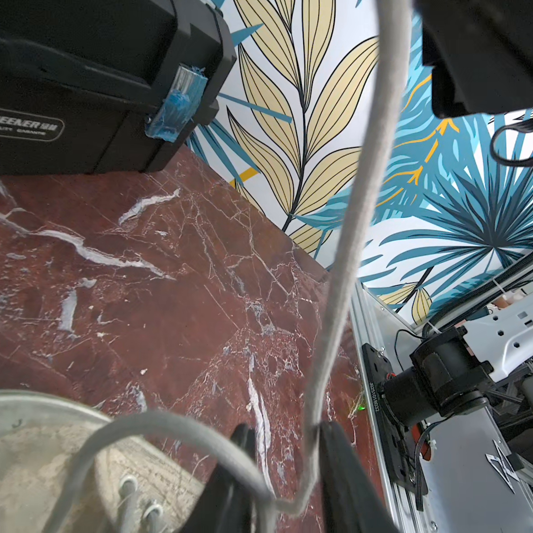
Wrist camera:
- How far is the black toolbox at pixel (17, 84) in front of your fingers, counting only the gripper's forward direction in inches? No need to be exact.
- About 6 inches
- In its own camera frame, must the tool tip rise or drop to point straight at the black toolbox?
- Up
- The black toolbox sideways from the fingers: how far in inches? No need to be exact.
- 7 inches to the left
